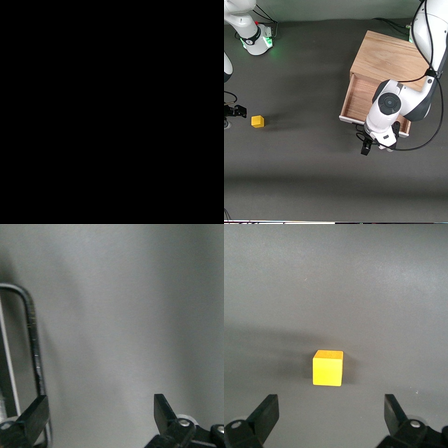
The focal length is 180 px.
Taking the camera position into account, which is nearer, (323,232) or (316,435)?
(323,232)

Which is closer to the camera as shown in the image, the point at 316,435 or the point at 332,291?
the point at 332,291

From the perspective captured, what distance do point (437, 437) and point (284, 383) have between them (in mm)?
322

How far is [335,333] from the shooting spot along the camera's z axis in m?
0.347

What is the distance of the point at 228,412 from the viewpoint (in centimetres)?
39.5

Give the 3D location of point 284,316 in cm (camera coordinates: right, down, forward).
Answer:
(-9.7, -3.8, 34.6)

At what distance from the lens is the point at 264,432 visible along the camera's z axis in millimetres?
126

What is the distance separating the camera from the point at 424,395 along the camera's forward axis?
14.22 inches

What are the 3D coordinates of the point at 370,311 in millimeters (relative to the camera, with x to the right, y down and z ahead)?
(64, -46, 334)

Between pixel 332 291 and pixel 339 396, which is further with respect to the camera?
pixel 339 396

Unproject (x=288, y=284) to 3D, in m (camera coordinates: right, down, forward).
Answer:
(-0.088, -0.096, 0.333)

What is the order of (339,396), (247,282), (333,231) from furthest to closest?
1. (339,396)
2. (247,282)
3. (333,231)

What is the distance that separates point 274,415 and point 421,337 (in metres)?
0.294

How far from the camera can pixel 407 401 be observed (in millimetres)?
366

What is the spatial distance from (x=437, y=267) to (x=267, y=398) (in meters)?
0.334

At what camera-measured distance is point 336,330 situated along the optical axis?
1.133ft

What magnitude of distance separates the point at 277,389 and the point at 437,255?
0.396 meters

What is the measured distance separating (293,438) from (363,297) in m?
0.341

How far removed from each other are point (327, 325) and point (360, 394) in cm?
15.7

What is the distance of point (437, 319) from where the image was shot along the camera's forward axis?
12.98 inches

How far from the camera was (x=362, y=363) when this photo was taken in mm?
355

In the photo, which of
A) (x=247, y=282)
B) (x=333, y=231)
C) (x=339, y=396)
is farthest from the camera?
(x=339, y=396)

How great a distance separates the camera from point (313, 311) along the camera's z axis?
0.341 m
